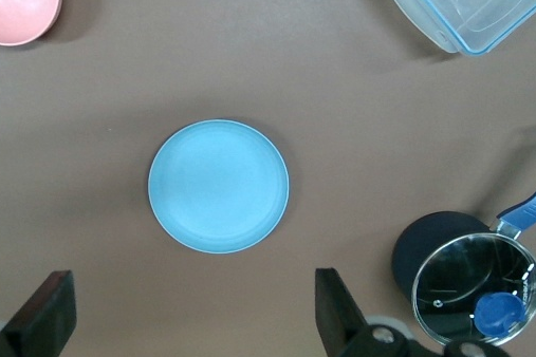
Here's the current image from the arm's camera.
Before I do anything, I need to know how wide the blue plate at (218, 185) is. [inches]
around 8.0 in
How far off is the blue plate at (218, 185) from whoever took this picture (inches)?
around 23.6 in
